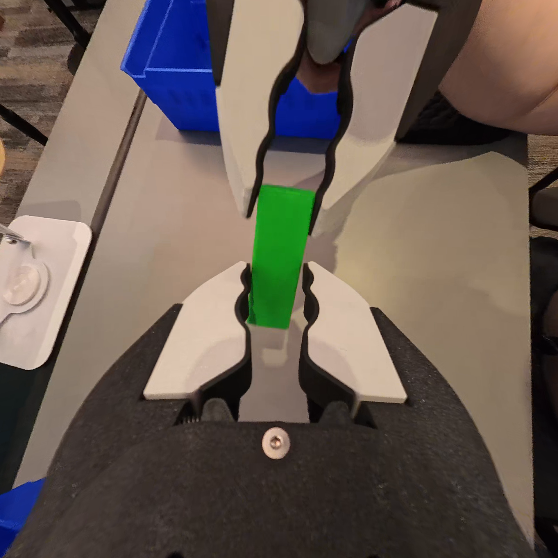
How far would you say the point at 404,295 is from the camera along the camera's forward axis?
0.282 m

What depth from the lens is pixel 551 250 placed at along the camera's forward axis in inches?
15.43

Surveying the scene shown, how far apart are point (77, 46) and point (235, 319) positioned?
7.879ft

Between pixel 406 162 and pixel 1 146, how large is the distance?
0.481m

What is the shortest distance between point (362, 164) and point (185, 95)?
1.070ft

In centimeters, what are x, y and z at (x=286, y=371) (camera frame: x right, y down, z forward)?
(0.9, 11.2, 28.4)

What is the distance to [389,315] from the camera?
28.0 cm

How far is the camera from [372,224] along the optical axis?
1.007 feet

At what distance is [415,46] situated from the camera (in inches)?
3.48

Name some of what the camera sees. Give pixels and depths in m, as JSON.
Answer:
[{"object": "grey mat", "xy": [422, 271], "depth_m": 0.285}]

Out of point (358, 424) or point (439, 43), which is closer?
point (358, 424)

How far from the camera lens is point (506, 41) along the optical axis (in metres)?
0.206

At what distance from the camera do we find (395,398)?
0.206 feet

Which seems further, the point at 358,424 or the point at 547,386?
the point at 547,386

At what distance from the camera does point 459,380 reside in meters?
0.255

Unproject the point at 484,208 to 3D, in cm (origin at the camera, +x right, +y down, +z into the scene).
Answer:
(25.5, -8.8, 29.0)

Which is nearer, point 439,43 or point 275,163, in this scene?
point 439,43

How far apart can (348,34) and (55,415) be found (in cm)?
49.5
